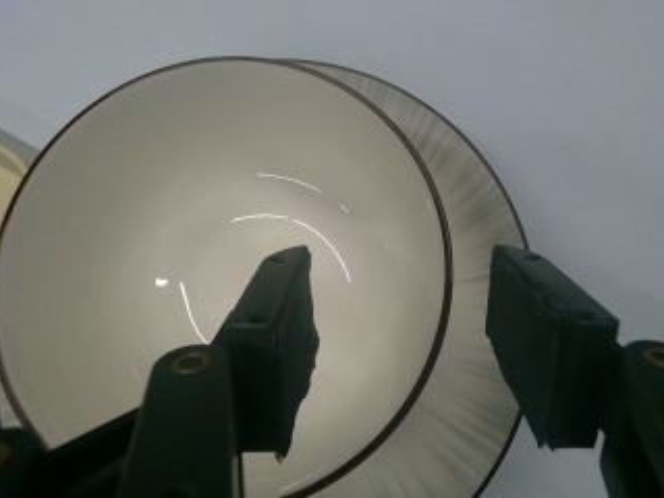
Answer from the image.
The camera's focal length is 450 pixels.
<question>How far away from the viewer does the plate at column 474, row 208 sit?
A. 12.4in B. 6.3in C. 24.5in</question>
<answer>B. 6.3in</answer>
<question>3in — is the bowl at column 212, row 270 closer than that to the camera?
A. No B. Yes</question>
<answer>A. No</answer>
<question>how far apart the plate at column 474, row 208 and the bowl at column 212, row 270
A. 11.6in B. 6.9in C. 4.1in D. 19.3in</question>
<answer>C. 4.1in</answer>
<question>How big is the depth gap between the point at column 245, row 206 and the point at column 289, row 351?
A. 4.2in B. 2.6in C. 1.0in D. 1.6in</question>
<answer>A. 4.2in</answer>
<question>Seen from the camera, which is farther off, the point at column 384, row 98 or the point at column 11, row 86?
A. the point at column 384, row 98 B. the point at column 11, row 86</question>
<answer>B. the point at column 11, row 86</answer>
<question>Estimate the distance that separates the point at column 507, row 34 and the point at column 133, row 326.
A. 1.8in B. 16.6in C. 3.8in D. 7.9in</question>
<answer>D. 7.9in</answer>
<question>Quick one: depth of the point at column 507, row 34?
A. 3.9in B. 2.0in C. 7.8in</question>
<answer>C. 7.8in</answer>
